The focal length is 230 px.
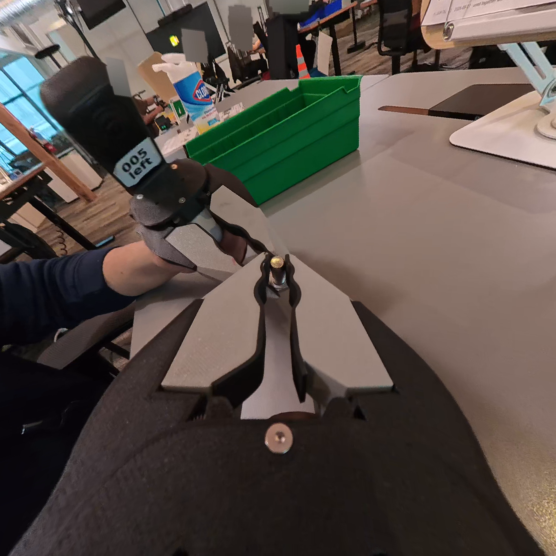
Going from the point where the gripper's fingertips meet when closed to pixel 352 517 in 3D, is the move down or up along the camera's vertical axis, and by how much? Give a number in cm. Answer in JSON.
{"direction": "down", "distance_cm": 5.5}

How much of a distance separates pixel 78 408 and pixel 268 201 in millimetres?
397

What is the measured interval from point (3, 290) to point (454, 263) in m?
0.529

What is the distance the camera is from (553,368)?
0.145 meters

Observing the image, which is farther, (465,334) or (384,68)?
(384,68)

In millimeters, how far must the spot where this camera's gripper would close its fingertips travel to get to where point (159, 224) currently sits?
107

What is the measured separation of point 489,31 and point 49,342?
2282 mm

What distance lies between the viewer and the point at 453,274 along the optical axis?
0.207 m

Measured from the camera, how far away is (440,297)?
0.198 m

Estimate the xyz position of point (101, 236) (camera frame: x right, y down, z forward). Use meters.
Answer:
(-2.260, -0.529, 2.992)

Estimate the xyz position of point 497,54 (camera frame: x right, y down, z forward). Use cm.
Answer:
(152.9, -155.9, 162.8)

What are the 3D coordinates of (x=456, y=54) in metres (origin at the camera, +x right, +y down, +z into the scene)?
(1.992, -2.494, 2.607)

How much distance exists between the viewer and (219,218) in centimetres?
18.6

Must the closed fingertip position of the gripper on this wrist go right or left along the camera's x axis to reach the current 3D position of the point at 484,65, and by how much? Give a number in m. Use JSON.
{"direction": "right", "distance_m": 1.543}

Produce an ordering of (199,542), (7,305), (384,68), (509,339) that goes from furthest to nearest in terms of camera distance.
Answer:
(384,68) > (7,305) > (509,339) > (199,542)

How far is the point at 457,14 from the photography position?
24.5cm

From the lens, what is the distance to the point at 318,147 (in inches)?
15.18

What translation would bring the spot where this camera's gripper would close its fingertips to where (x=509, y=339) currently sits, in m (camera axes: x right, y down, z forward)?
(0.162, 0.057, 0.010)

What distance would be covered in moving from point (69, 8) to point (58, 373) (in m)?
1.645

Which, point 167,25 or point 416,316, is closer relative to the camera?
point 416,316

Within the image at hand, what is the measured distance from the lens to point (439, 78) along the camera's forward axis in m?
0.498

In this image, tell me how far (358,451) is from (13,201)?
8.865 feet

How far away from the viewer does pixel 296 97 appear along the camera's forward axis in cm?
50.3

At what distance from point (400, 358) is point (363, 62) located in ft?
17.867

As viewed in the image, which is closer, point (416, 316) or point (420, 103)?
point (416, 316)

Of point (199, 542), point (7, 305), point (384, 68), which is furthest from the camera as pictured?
point (384, 68)

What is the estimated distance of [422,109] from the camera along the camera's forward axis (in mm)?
435
